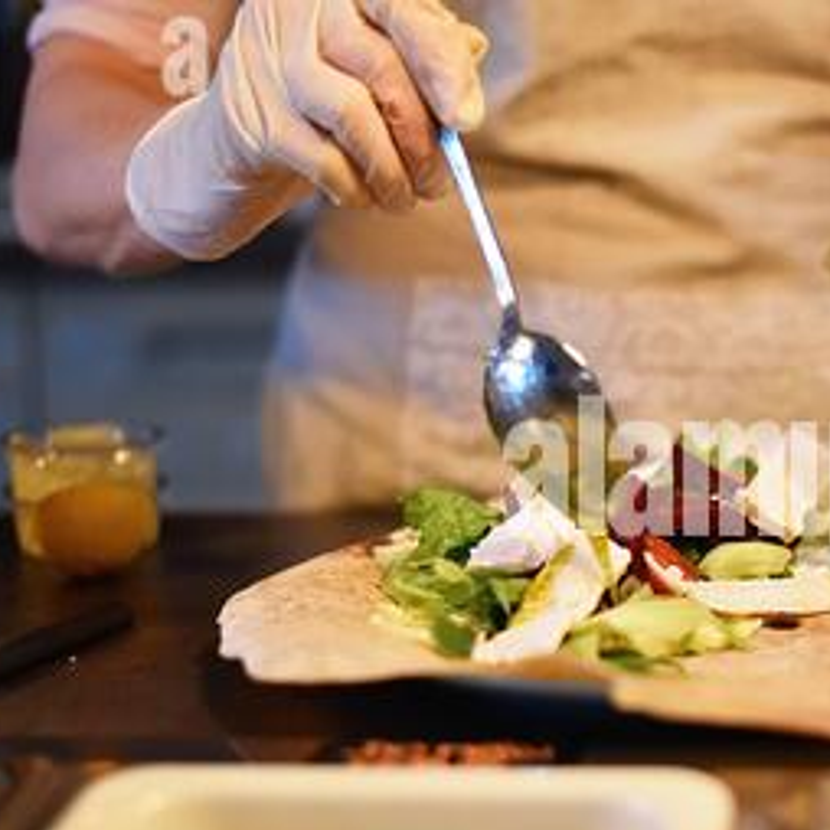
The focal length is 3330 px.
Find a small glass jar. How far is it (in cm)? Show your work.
Position in the image: (86, 495)
Edge pixels: (8, 465), (158, 517)
Apparent span = √((158 − 8)² + (517 − 465)²) = 159 px
True span ≈ 5.9 cm
Distance from the camera = focal length × true span ÷ apparent span = 3330 × 5.9 ÷ 159 = 123.6 cm
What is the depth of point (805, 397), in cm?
139.7
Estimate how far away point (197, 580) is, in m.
1.219
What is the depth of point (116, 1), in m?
1.367
